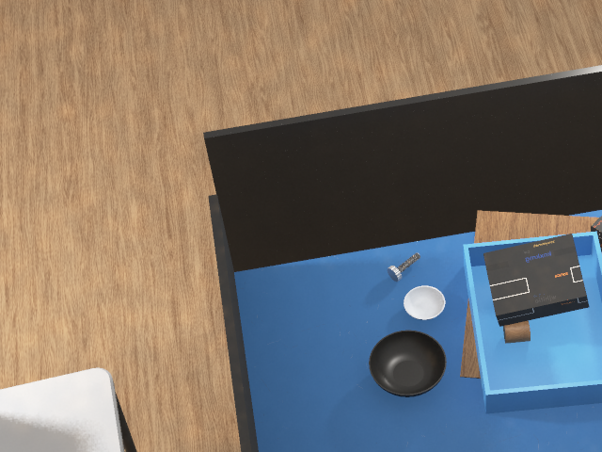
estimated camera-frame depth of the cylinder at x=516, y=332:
11 feet
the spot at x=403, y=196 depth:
13 feet
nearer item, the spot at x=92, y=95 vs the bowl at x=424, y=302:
The bowl at x=424, y=302
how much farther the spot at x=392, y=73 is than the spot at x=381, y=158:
3 feet
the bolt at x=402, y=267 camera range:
11 feet
